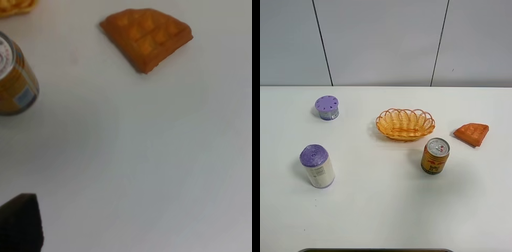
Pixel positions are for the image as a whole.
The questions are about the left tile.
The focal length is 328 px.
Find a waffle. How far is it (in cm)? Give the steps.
Location: (146, 35)
Endpoints: (120, 51), (166, 14)
Span in pixels = sqrt((166 - 120)**2 + (51 - 14)**2) = 59 px
Physical span ~ 7.4 cm
Distance from the camera = focal length * physical span / span in pixels = 328 * 7.4 / 59 = 41.1 cm
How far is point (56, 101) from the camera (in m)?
0.391
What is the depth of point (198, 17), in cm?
45.7
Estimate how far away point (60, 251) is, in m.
0.353
